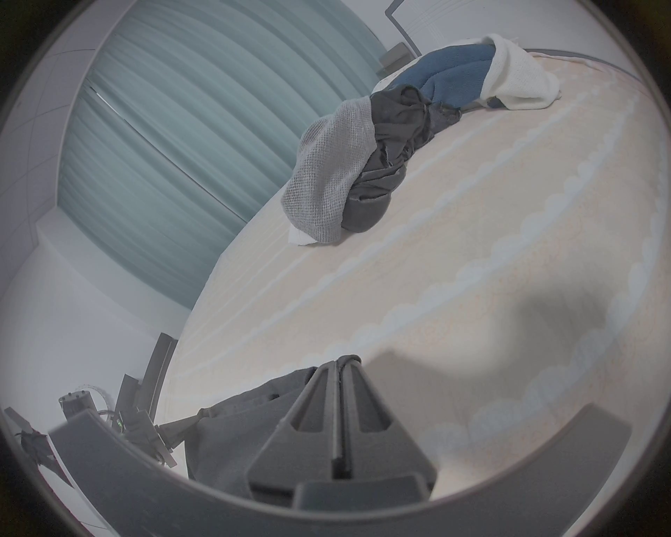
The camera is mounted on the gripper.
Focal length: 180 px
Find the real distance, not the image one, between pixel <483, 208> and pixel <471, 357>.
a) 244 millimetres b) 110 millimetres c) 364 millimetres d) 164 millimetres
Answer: b
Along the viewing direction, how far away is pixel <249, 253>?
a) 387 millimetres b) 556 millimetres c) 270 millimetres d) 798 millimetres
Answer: b
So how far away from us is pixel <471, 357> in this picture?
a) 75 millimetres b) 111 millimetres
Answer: a
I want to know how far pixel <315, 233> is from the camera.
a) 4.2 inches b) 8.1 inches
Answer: b
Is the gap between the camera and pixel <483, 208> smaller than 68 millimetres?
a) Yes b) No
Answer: b
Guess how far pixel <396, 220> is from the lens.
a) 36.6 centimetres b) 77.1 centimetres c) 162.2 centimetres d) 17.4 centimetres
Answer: d
